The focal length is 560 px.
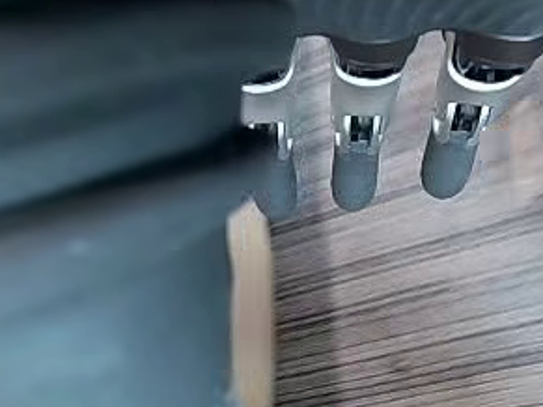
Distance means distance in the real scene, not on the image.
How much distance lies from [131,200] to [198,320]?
17mm

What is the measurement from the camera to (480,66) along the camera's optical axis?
0.124 meters

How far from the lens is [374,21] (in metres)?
0.086

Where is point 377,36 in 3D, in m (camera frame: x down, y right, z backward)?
(-0.026, 0.017, -0.089)

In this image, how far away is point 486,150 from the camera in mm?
465

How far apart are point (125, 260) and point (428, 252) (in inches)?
16.36

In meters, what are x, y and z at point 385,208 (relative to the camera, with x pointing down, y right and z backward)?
(0.005, 0.101, -0.490)

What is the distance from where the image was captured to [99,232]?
0.057 metres

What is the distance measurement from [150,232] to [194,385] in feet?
0.067

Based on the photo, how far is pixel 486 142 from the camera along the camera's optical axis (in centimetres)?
46.9

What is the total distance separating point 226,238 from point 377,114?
0.325 ft

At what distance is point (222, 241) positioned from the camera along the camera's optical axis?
0.069 meters

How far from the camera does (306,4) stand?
7.8cm

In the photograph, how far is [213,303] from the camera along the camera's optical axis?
69 mm

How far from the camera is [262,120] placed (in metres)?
0.137

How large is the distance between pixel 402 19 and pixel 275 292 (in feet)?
1.424

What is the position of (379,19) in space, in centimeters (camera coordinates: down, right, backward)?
(-2.7, 1.6, -8.6)

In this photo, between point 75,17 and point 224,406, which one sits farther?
point 224,406

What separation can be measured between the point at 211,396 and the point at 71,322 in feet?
0.068
